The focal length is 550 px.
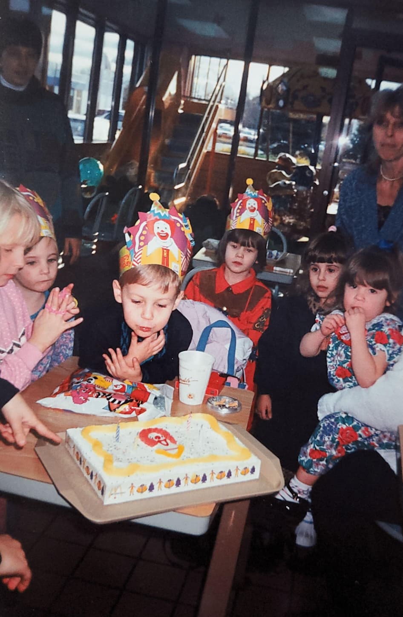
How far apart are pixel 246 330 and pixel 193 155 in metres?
0.76

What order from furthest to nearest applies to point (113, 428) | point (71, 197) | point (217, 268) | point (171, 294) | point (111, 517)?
point (217, 268) → point (71, 197) → point (171, 294) → point (113, 428) → point (111, 517)

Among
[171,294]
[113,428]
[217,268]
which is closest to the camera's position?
[113,428]

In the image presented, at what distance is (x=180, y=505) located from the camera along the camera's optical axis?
913 mm

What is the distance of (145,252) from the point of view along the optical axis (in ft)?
4.71

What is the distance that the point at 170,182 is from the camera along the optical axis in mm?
2268

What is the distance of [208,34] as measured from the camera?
1830mm

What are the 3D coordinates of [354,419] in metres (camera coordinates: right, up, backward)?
(0.47, -0.34, -1.71)

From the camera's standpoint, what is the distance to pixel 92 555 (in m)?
1.68

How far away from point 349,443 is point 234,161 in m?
1.25

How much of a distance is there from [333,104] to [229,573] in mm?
1844

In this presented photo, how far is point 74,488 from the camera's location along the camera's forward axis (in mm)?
905

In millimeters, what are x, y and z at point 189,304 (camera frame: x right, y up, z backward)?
(-40, 15, -1899)

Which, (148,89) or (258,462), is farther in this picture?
(148,89)

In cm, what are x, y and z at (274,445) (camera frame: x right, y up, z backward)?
(25, -46, -187)

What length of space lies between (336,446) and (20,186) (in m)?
1.22

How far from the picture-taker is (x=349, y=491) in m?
1.75

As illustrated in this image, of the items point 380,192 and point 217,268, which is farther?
point 217,268

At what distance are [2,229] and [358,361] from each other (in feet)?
3.40

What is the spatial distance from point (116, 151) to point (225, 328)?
722mm

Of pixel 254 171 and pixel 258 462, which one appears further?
pixel 254 171

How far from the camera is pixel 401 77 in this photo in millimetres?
1894

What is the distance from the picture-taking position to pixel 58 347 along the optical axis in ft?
5.33
